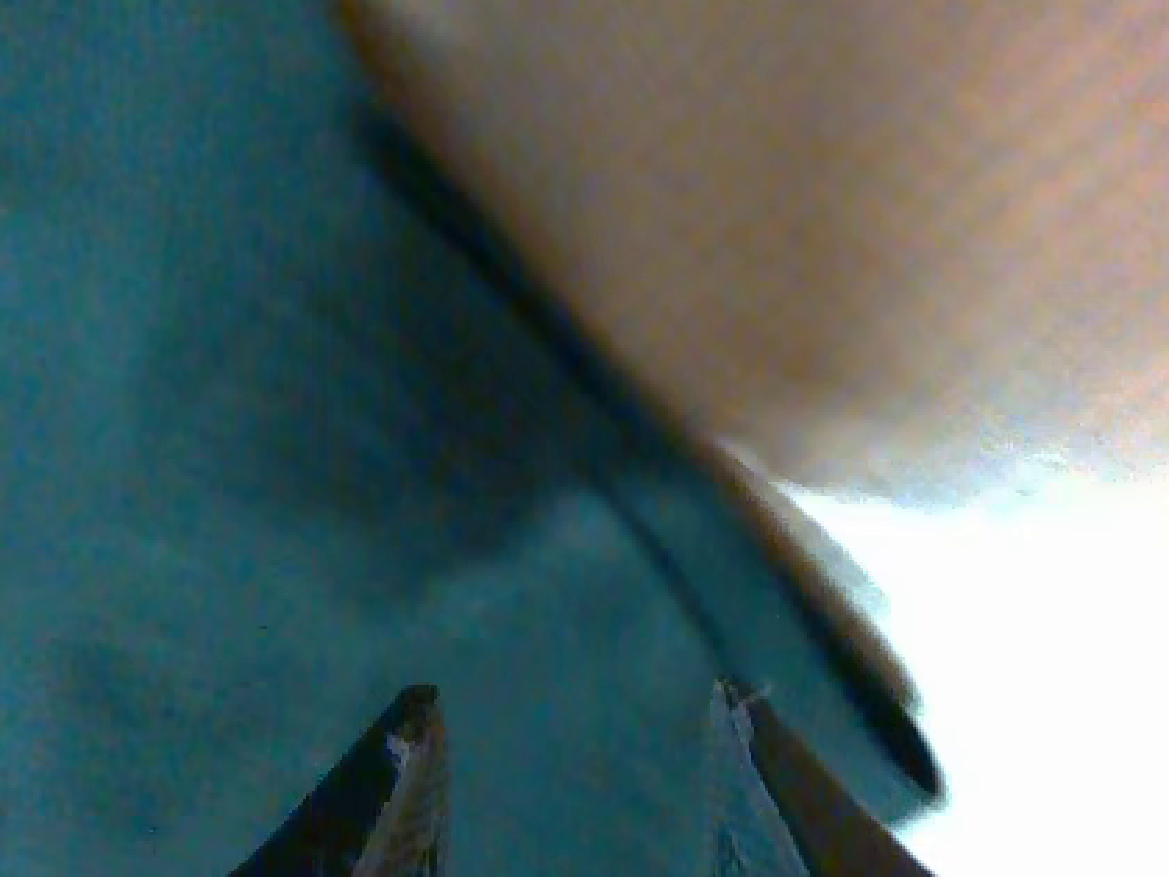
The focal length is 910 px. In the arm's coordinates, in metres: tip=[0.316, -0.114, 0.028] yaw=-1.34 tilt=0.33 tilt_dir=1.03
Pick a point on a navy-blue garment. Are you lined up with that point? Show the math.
Navy-blue garment: pixel (168, 471)
Going straight down, the gripper lands at: (646, 586)
Gap right in the picture ≈ -0.088 m
Gap up in the picture ≈ 0.011 m
Picture right, in the arm's axes = (cos(yaw), sin(yaw)) = (cos(-1.34), sin(-1.34)) = (0.229, -0.973)
Picture up, in the arm's axes = (-sin(yaw), cos(yaw)) = (0.973, 0.229)
Move = gap right · picture right + gap up · picture up = -0.088 · (0.229, -0.973) + 0.011 · (0.973, 0.229) = (-0.009, 0.088) m
Goal = tip + move = (0.316, -0.114) + (-0.009, 0.088) = (0.307, -0.026) m
Distance to move = √((-0.009)² + 0.088²) = 0.088 m
Lined up (within 0.02 m)? 0.088 ≥ 0.02, so no
